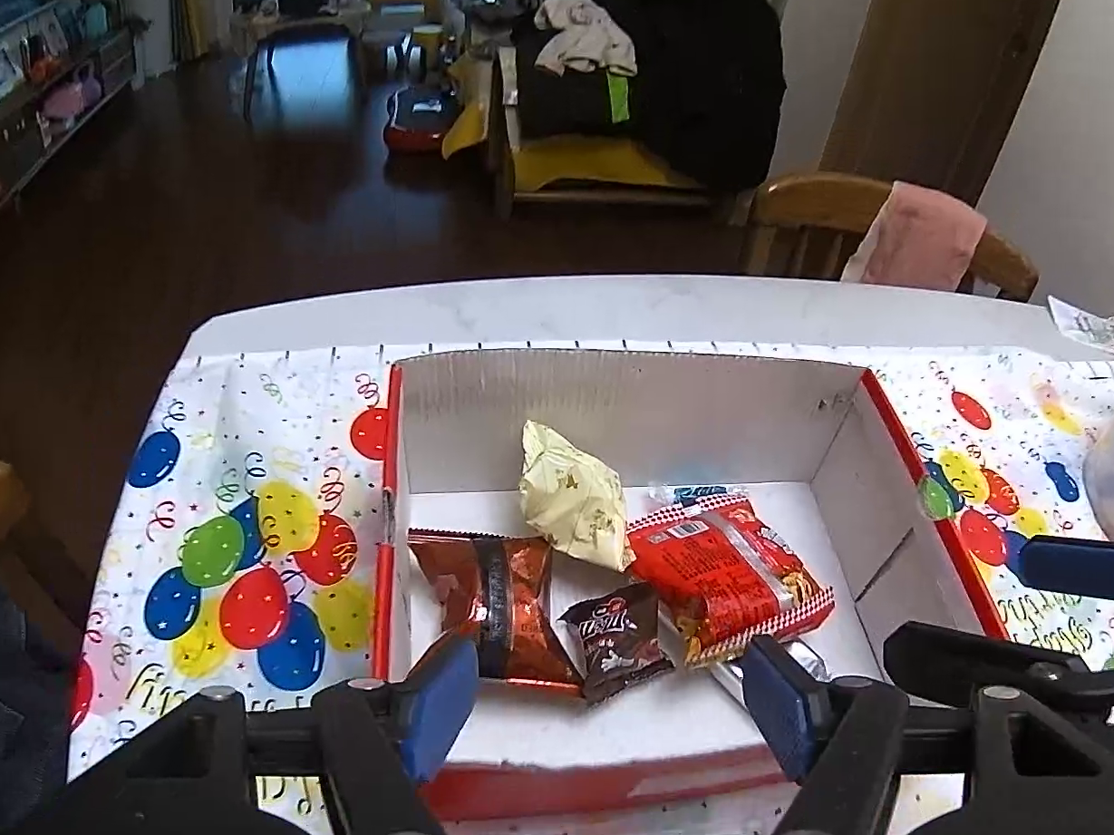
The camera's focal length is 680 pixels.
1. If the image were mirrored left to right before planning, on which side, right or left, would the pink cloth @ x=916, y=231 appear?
left
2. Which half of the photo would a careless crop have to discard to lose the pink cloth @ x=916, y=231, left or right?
right
